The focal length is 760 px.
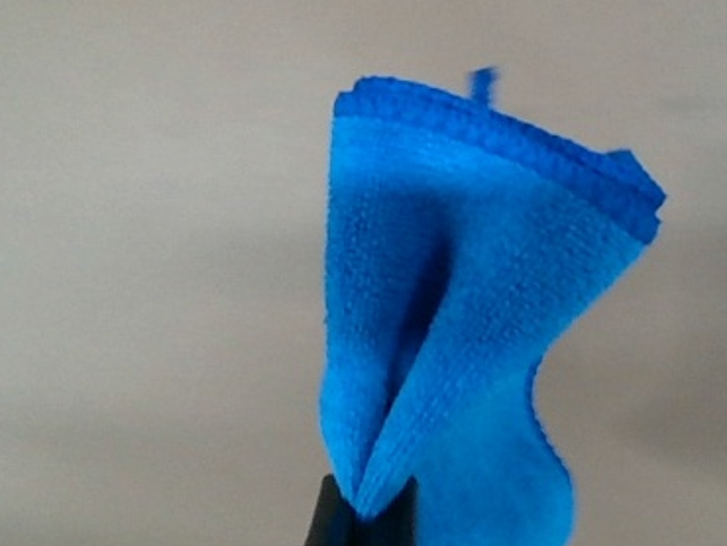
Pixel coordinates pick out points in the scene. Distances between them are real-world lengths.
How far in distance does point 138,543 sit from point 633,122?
38.9 cm

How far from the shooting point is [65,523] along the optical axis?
0.524 metres

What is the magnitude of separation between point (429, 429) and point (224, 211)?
1.028ft

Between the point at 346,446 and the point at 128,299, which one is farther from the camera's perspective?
the point at 128,299

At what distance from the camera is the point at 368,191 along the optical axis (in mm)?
149

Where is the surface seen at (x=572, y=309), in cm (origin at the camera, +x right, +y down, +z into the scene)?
(4.2, 0.7, 15.1)

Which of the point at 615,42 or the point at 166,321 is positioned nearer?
the point at 615,42

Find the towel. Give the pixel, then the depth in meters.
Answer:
[466, 295], 0.150 meters

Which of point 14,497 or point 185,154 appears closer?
point 185,154

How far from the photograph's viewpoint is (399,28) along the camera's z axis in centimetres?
38.1

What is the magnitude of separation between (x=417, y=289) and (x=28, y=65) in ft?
1.461

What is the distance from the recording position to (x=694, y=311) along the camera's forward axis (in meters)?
0.325

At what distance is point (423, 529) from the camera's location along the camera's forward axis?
0.163 m

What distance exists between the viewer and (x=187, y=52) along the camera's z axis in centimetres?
44.7

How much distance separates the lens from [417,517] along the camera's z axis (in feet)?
0.497

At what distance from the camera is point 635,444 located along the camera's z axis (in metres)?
0.342

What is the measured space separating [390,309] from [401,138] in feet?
0.112

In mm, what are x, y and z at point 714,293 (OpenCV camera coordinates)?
(153, 9, 320)
